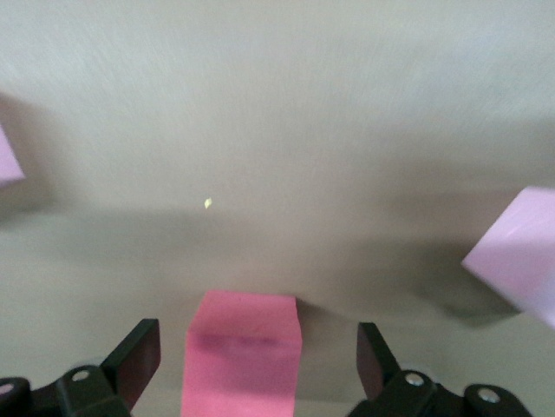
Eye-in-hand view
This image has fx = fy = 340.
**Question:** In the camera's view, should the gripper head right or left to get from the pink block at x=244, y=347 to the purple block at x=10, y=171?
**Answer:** Left.

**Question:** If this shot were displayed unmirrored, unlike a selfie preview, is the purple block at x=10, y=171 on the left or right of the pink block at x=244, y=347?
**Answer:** Left.

